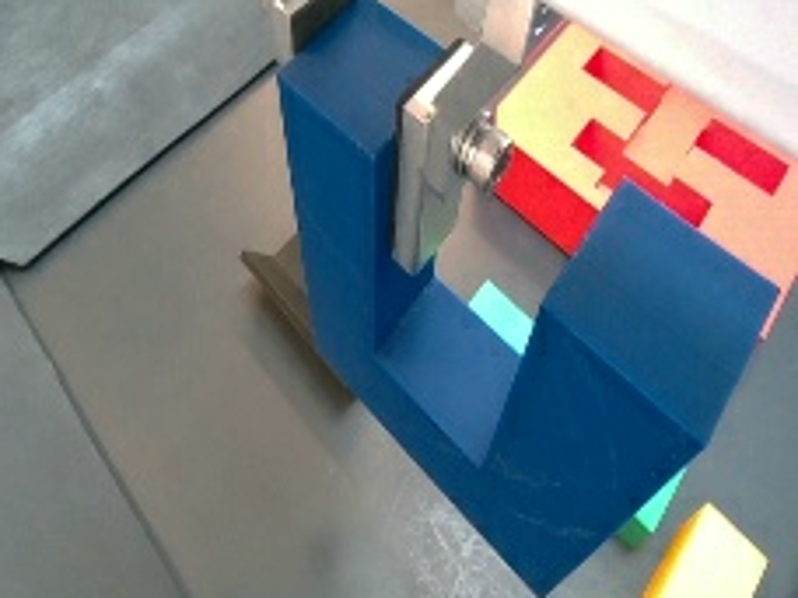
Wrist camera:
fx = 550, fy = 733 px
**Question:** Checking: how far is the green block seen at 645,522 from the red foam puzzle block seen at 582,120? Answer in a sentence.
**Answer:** The distance of the green block seen at 645,522 from the red foam puzzle block seen at 582,120 is about 24.4 centimeters.

